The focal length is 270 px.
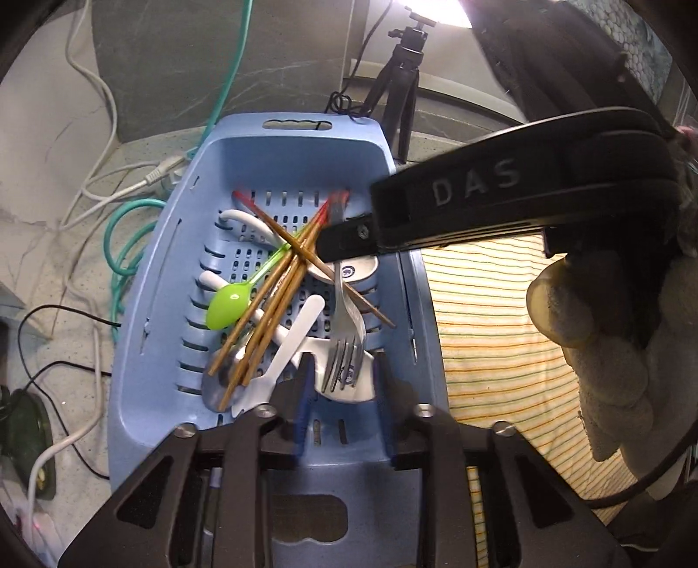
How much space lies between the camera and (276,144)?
0.763 ft

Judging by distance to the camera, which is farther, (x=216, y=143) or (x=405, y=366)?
(x=216, y=143)

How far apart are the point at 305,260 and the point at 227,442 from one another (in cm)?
16.9

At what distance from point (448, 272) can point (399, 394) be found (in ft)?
0.53

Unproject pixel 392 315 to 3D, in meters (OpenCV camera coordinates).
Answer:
(0.034, 0.018, 0.188)

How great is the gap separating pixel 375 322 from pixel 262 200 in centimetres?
18.1

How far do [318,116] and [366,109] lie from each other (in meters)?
0.06

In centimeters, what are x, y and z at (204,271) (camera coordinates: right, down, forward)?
(-11.7, -1.5, 20.4)

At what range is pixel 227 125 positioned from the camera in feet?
0.75

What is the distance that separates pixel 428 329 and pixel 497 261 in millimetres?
157

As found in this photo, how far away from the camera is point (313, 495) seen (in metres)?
0.10

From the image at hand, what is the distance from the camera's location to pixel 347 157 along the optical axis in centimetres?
25.1

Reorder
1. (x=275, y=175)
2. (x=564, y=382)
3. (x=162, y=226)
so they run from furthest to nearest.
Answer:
1. (x=275, y=175)
2. (x=564, y=382)
3. (x=162, y=226)

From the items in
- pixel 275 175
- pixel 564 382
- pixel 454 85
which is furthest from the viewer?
pixel 454 85

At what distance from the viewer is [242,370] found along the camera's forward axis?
0.17 metres

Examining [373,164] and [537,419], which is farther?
[373,164]

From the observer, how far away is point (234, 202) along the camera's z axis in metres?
0.27

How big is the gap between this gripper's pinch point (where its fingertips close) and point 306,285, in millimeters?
106

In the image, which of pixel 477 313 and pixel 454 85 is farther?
pixel 454 85

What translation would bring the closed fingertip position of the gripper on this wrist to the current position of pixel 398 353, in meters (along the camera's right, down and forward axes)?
(0.036, 0.007, 0.042)

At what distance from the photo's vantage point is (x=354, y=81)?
12.02 inches

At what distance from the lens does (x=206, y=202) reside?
22.0cm

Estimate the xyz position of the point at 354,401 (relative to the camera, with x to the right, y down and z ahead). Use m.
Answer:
(0.007, 0.073, 0.166)

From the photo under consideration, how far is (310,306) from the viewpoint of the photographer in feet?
0.65

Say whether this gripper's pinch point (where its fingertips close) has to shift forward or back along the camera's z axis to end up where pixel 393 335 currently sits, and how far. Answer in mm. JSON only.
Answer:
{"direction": "forward", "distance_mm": 52}

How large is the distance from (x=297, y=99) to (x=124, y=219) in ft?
0.92

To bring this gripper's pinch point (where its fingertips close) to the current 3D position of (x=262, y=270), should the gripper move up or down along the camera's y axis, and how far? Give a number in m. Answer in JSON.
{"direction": "up", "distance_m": 0.050}
